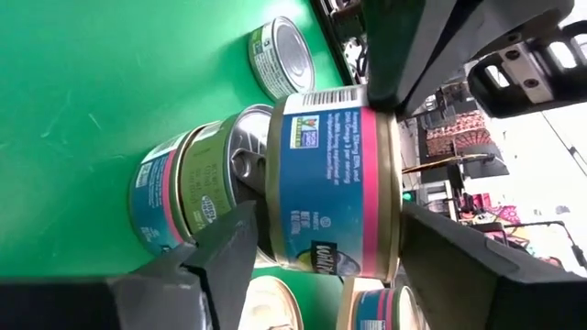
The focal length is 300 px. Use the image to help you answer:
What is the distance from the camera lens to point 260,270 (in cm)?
24.7

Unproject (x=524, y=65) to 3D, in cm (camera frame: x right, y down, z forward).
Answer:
(11.5, -4.9, 14.7)

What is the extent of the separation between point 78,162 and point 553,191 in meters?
4.710

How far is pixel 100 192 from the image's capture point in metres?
0.151

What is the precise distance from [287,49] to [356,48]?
12.99 inches

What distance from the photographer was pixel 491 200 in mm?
3824

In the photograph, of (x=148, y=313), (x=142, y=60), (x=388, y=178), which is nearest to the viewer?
(x=148, y=313)

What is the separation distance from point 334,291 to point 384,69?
31.0 centimetres

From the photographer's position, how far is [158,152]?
162mm

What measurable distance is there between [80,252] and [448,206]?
4151 millimetres

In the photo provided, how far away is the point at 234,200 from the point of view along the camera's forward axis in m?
0.117

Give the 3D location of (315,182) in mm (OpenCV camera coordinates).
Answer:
(7, 6, 95)

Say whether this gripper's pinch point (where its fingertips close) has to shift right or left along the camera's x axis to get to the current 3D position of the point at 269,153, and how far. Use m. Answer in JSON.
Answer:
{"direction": "left", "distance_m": 0.019}

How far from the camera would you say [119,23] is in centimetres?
18.0

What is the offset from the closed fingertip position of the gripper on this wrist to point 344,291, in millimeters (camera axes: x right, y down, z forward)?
(40, 107, 184)

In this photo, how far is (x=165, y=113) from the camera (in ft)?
0.643

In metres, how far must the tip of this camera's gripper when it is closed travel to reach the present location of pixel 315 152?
0.026

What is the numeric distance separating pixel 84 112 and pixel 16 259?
2.89 inches

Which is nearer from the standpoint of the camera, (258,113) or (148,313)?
(148,313)

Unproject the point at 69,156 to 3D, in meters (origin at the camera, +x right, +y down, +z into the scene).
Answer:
(-0.108, -0.004, 0.142)

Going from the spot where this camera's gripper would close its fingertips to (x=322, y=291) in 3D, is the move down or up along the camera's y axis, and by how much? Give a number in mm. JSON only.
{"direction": "down", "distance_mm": 122}

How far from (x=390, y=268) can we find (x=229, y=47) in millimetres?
243

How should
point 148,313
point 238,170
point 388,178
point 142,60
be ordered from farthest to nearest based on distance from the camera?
point 142,60 → point 238,170 → point 388,178 → point 148,313

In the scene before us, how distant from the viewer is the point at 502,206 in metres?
3.742

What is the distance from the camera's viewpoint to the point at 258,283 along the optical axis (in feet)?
0.575

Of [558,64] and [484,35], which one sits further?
[558,64]
